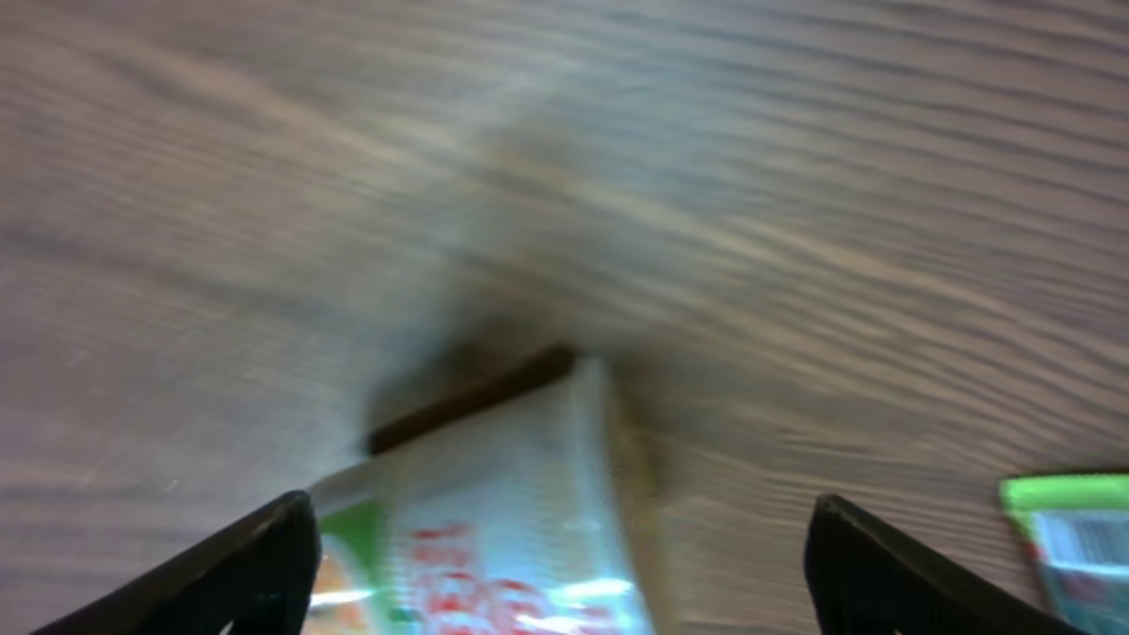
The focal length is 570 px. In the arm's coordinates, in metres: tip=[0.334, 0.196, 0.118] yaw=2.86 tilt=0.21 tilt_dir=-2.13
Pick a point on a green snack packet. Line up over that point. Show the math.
Green snack packet: pixel (1068, 508)
Spot straight below the gripper: (541, 334)
Gap right in the picture ~ 0.211 m
Gap up in the picture ~ -0.070 m
Picture right, in the arm's axes = (cos(yaw), sin(yaw)) = (cos(2.86), sin(2.86)) = (-0.961, 0.278)
Picture up, in the arm's axes = (-sin(yaw), cos(yaw)) = (-0.278, -0.961)
Move = gap right * picture right + gap up * picture up = 0.211 * (-0.961, 0.278) + (-0.070) * (-0.278, -0.961) = (-0.183, 0.126) m
Target = tip + move = (0.334, 0.196) + (-0.183, 0.126) = (0.151, 0.322) m
Length of the move = sqrt((-0.183)**2 + 0.126**2) = 0.222 m
Already lined up (within 0.02 m)? 0.222 >= 0.02, so no
